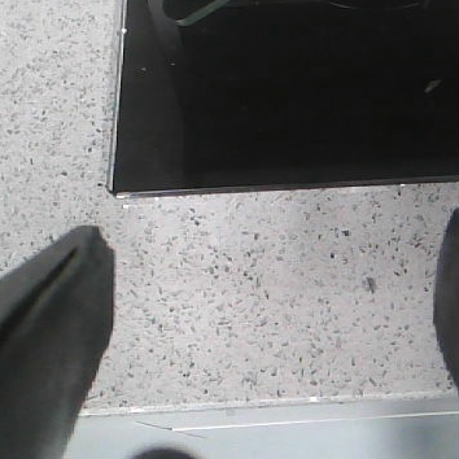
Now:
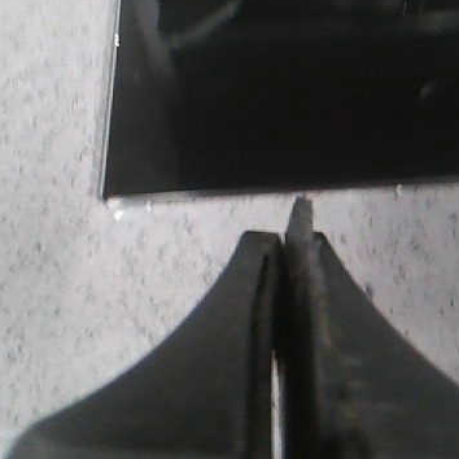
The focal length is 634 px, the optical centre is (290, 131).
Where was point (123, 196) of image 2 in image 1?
[133, 191]
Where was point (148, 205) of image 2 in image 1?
[157, 198]
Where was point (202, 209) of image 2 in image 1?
[210, 203]
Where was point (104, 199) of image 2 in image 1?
[114, 192]
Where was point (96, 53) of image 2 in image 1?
[104, 44]
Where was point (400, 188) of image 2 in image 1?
[402, 187]
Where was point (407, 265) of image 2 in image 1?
[409, 260]
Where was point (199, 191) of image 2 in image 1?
[207, 188]
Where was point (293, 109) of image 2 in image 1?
[299, 104]
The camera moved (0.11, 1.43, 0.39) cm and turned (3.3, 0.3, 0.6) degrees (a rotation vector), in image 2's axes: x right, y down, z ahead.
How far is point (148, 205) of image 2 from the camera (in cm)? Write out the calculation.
Same point in image 1: (157, 198)
Lens distortion: small
Corrected for the turn = (157, 198) rotated by (-3.3, -0.3, -0.6) degrees = (153, 237)
Disparity in y = 237 - 205 = 32 px
Pixels from centre = 237 - 131 = 106 px
Depth = (focal length × move down - pixels from centre × move ahead) / disparity = (634 × 1.43 - 106 × 0.39) / 32 = (906.62 - 41.34) / 32 = 865.28 / 32 = 27.0 cm
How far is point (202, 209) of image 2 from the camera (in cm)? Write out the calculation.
Same point in image 1: (210, 203)
Lens distortion: small
Corrected for the turn = (210, 203) rotated by (-3.3, -0.3, -0.6) degrees = (207, 241)
Disparity in y = 241 - 209 = 32 px
Pixels from centre = 241 - 131 = 110 px
Depth = (focal length × move down - pixels from centre × move ahead) / disparity = (634 × 1.43 - 110 × 0.39) / 32 = (906.62 - 42.9) / 32 = 863.72 / 32 = 27.0 cm
